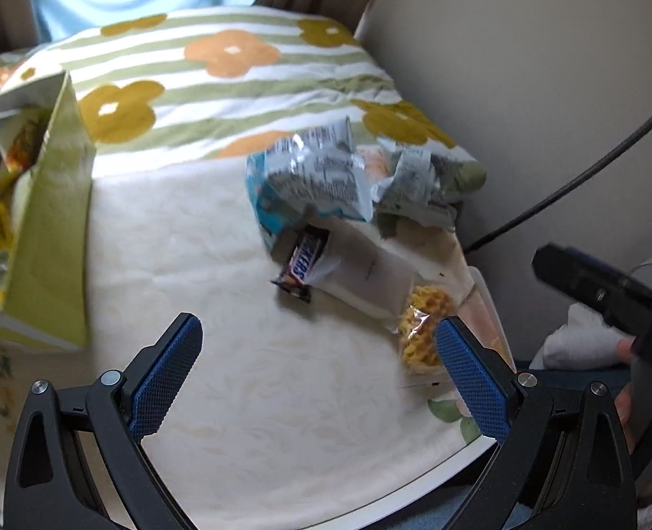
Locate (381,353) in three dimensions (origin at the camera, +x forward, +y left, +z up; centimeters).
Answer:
(27.7, -5.4, -8.8)

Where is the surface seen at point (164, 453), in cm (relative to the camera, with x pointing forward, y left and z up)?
(18.4, 13.4, -16.6)

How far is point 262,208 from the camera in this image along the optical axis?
0.262 meters

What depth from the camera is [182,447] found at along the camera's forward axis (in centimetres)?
19.1

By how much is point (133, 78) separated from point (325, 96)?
531 millimetres

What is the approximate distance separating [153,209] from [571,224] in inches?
32.80

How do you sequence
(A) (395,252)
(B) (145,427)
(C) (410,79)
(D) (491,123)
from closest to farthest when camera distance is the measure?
(B) (145,427), (A) (395,252), (D) (491,123), (C) (410,79)

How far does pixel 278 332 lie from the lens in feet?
0.841

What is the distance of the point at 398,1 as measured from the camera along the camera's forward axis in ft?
2.535

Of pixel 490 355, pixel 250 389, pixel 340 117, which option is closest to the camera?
pixel 490 355

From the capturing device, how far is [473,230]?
2.737ft

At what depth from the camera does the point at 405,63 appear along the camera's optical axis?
0.883 meters

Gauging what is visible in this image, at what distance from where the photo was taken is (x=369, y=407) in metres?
0.252

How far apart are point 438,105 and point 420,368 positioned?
0.891 m

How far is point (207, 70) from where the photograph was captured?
1.981 feet

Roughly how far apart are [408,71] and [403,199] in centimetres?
89.5

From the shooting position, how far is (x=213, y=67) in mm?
613

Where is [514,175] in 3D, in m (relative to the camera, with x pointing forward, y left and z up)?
(0.654, -0.516, 0.230)

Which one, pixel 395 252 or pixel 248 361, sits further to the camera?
pixel 395 252

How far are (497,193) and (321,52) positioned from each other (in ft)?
2.300

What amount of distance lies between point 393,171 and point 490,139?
0.587 meters

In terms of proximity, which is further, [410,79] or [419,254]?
[410,79]

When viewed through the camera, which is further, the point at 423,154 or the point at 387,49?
the point at 387,49
